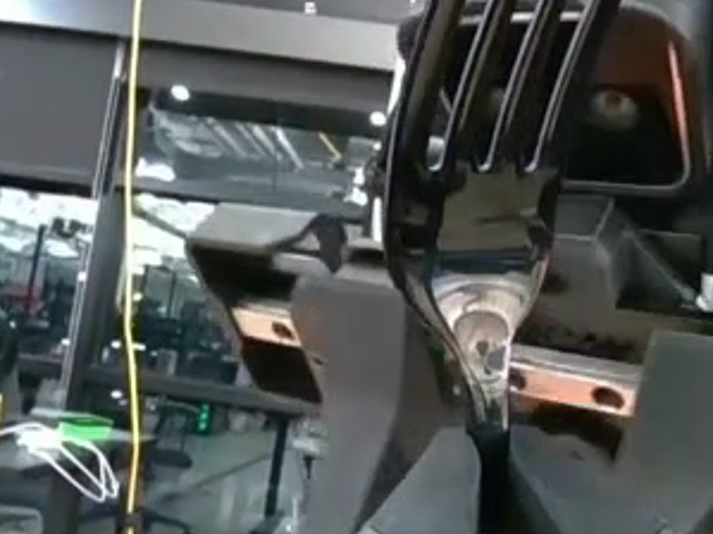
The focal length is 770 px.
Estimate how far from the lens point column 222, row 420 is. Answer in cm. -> 362.5 cm
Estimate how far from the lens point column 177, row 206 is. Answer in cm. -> 350.7 cm
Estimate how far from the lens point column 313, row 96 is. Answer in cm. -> 327.8 cm
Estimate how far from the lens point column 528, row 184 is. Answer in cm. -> 10.8 cm
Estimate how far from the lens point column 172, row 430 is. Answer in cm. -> 361.7 cm
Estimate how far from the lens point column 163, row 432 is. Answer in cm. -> 360.9 cm
